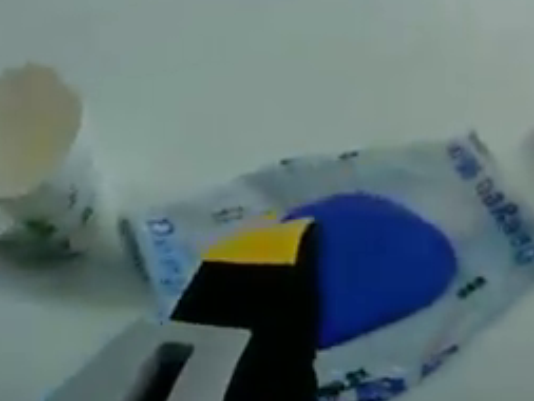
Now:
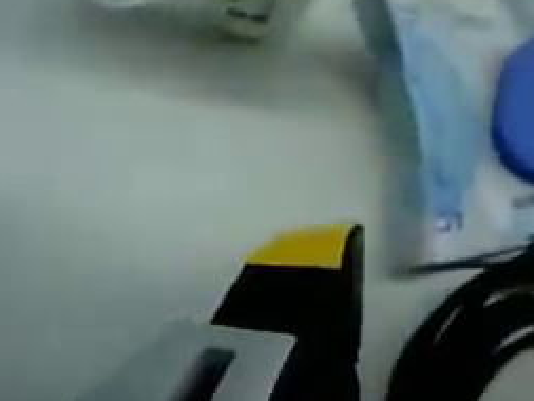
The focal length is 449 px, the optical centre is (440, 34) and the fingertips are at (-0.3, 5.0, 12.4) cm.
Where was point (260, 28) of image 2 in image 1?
[70, 250]
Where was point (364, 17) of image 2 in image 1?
[125, 244]
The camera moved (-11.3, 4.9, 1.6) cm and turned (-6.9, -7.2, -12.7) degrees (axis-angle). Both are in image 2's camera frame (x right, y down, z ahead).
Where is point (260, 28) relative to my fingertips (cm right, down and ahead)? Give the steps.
Match in image 1: (70, 250)
Lens distortion: too large to triangulate
Estimated depth ≈ 16.4 cm
Right of the camera ≈ -7.0 cm
Down from the camera ≈ -0.2 cm
From the fingertips = (right, down, depth) - fingertips = (-7.0, -0.2, 16.4) - (-0.3, 5.0, 12.4) = (-6.7, -5.2, 4.0) cm
Is that point where the fingertips would close? no
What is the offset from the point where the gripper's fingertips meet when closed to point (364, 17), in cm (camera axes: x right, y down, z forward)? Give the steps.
Match in image 1: (125, 244)
Lens distortion: too large to triangulate
Estimated depth ≈ 16.6 cm
Right of the camera = (x - centre x) * depth / focal length = (364 - 440) * 16.6 / 449 = -2.8 cm
Down from the camera = (y - centre y) * depth / focal length = (17 - 34) * 16.6 / 449 = -0.6 cm
From the fingertips = (right, down, depth) - fingertips = (-2.8, -0.6, 16.6) - (-0.3, 5.0, 12.4) = (-2.5, -5.6, 4.2) cm
Is that point where the fingertips would close? no
